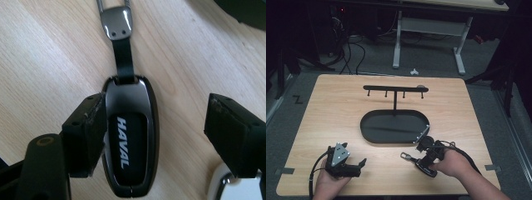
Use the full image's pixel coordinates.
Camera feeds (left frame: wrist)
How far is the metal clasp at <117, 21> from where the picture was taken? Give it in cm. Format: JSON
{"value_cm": 11.6}

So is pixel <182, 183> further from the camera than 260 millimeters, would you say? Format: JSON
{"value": false}

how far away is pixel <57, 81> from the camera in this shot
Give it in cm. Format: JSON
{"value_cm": 13.3}

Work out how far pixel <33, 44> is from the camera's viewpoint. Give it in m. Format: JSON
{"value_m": 0.130}

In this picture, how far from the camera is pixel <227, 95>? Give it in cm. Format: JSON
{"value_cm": 13.1}

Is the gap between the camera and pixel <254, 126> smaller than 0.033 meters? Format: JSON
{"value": false}

